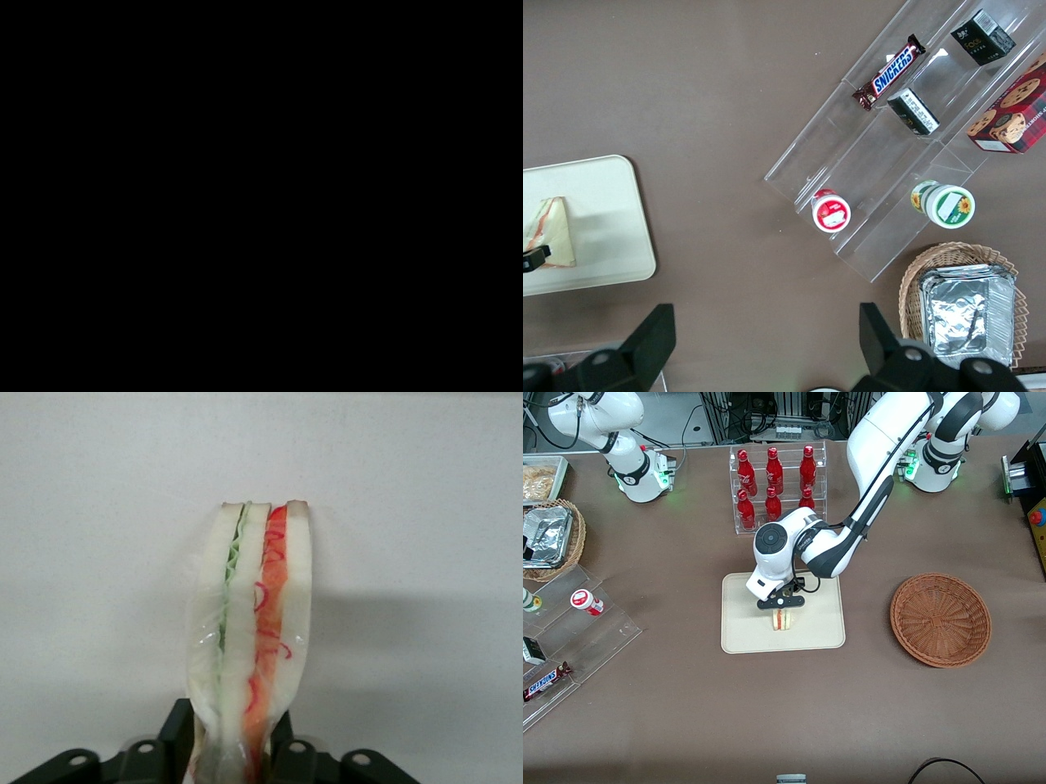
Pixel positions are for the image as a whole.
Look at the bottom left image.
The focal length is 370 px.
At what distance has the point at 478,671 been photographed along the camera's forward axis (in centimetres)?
21.3

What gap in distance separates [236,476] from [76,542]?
0.318ft

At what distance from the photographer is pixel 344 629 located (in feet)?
0.691

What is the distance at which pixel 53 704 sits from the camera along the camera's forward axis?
0.221 m

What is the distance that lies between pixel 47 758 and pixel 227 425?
22.8 centimetres

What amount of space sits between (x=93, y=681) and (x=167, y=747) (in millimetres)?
120

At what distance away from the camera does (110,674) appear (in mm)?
218

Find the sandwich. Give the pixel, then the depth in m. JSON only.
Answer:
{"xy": [250, 606], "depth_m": 0.142}

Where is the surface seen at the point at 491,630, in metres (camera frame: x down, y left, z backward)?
(0.025, -0.132, -0.209)

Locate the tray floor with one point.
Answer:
(429,510)

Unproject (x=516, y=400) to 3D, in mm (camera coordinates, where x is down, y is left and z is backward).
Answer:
(-96, -130, -191)

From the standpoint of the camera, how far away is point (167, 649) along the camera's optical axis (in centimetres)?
21.5

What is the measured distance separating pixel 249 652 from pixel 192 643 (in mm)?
22

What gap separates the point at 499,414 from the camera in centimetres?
19.2

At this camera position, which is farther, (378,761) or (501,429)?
(501,429)

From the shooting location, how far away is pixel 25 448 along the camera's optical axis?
0.652 feet

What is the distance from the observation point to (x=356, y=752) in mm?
110

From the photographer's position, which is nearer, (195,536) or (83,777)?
(83,777)
